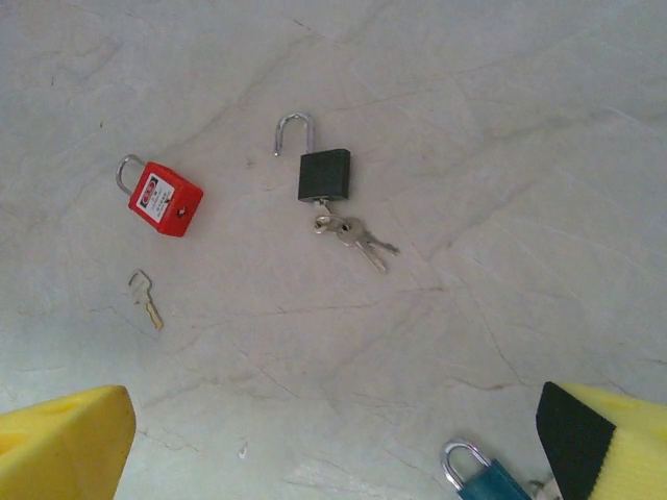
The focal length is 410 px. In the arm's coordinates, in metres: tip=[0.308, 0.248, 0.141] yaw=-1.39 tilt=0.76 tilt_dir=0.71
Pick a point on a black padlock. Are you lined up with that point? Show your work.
Black padlock: at (324, 174)
Going straight down, the gripper lands at: (446, 360)
Error right in the image ≈ -0.059 m
Error up in the image ≈ 0.104 m
Image right, in the arm's axes = (cos(yaw), sin(yaw)) = (cos(-1.39), sin(-1.39)) = (0.180, -0.984)
Image up, in the arm's axes = (-sin(yaw), cos(yaw)) = (0.984, 0.180)
Move = error right * image right + error up * image up = -0.059 * (0.180, -0.984) + 0.104 * (0.984, 0.180) = (0.092, 0.077) m
Goal = tip + move = (0.308, 0.248) + (0.092, 0.077) = (0.400, 0.325) m
Distance to move = sqrt(0.092^2 + 0.077^2) = 0.120 m
Lined up (within 0.02 m)? 0.120 >= 0.02, so no
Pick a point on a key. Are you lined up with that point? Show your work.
Key: at (146, 298)
Going straight down, the gripper lands at: (446, 360)
Error right in the image ≈ -0.220 m
Error up in the image ≈ 0.040 m
Image right, in the arm's axes = (cos(yaw), sin(yaw)) = (cos(-1.39), sin(-1.39)) = (0.180, -0.984)
Image up, in the arm's axes = (-sin(yaw), cos(yaw)) = (0.984, 0.180)
Move = error right * image right + error up * image up = -0.220 * (0.180, -0.984) + 0.040 * (0.984, 0.180) = (0.000, 0.224) m
Goal = tip + move = (0.308, 0.248) + (0.000, 0.224) = (0.308, 0.472) m
Distance to move = sqrt(0.000^2 + 0.224^2) = 0.224 m
Lined up (within 0.02 m)? 0.224 >= 0.02, so no
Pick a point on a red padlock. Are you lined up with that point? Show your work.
Red padlock: at (165, 198)
Going straight down, the gripper lands at: (446, 360)
Error right in the image ≈ -0.181 m
Error up in the image ≈ 0.107 m
Image right, in the arm's axes = (cos(yaw), sin(yaw)) = (cos(-1.39), sin(-1.39)) = (0.180, -0.984)
Image up, in the arm's axes = (-sin(yaw), cos(yaw)) = (0.984, 0.180)
Move = error right * image right + error up * image up = -0.181 * (0.180, -0.984) + 0.107 * (0.984, 0.180) = (0.073, 0.197) m
Goal = tip + move = (0.308, 0.248) + (0.073, 0.197) = (0.381, 0.445) m
Distance to move = sqrt(0.073^2 + 0.197^2) = 0.210 m
Lined up (within 0.02 m)? 0.210 >= 0.02, so no
